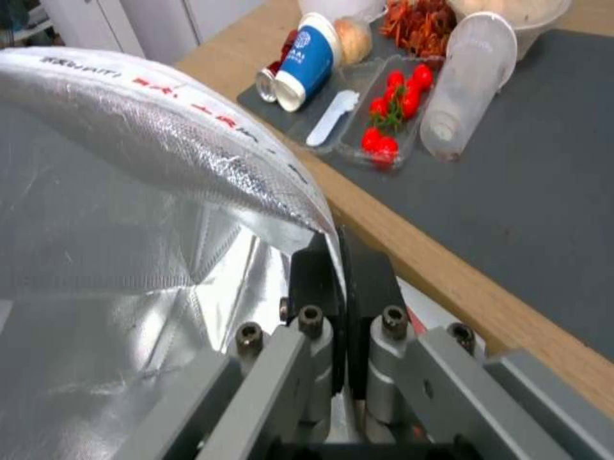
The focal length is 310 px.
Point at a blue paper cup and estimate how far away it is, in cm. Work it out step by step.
Location: (314, 56)
Endpoints: (287, 55), (329, 74)
Span in the image = √((329 − 287)² + (74 − 55)²) = 46 px
Actual span ≈ 7.8 cm
Distance from the camera = focal length × actual span / span in the image = 310 × 7.8 / 46 = 52.6 cm
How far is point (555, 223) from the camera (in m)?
0.30
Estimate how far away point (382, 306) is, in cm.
9.8
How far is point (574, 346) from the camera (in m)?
0.24
